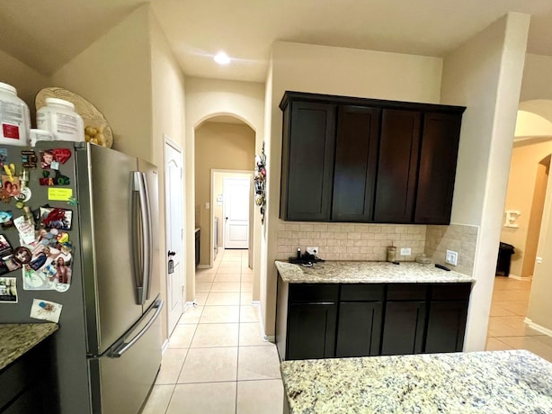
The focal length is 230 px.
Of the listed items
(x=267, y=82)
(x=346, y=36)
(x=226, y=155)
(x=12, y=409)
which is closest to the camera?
(x=12, y=409)

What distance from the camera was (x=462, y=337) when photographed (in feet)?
7.25

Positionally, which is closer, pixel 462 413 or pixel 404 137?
pixel 462 413

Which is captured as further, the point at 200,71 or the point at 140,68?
the point at 200,71

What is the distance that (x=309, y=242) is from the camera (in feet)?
8.26

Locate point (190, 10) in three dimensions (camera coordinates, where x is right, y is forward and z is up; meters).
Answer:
(-0.73, 1.94, 1.68)

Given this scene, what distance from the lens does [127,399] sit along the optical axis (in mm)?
1491

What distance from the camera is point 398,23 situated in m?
2.08

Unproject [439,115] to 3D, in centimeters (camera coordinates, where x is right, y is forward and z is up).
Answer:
(160, 229, 90)

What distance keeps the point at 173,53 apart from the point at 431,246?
3587 mm

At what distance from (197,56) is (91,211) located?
7.40 feet

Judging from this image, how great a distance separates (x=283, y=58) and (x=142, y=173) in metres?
1.82

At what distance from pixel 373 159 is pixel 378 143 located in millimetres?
160

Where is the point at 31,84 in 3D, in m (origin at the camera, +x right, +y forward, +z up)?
(-2.09, 1.92, 1.05)

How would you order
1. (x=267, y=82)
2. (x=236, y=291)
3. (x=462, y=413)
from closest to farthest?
(x=462, y=413)
(x=267, y=82)
(x=236, y=291)

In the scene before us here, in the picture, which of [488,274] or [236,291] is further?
[236,291]

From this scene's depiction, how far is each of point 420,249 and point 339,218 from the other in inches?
46.3

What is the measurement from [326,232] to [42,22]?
300 centimetres

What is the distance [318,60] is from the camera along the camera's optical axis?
7.94 feet

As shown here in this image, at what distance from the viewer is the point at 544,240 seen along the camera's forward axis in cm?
304

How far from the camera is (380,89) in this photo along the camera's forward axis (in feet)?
8.31

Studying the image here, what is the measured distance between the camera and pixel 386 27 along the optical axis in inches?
83.6

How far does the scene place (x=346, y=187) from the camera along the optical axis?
226 cm
